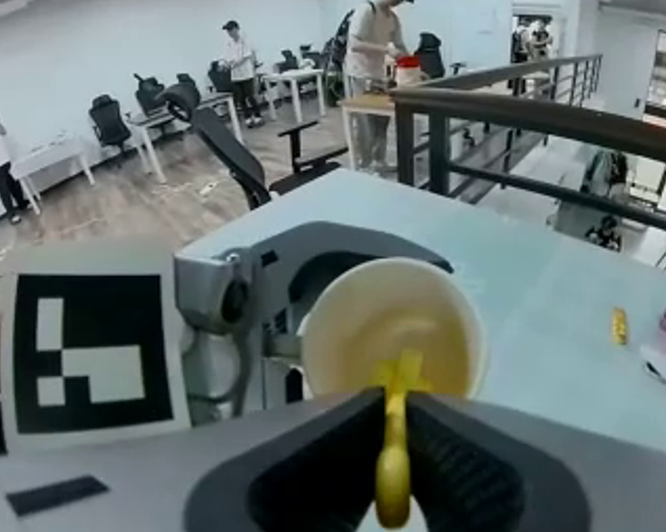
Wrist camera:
Give me the range from the camera to the spot at <366, 373>.
a. 2.4 ft b. 1.1 ft c. 0.5 ft
c
Give me the depth of the spot at <280, 19>.
a. 16.5 ft b. 9.5 ft c. 28.8 ft d. 50.2 ft
a
Tell me the distance between the camera and the spot at <175, 139>.
a. 33.1 ft b. 16.7 ft
b
What distance separates the spot at <408, 228> from the camera?
a. 4.4 ft b. 2.4 ft
b
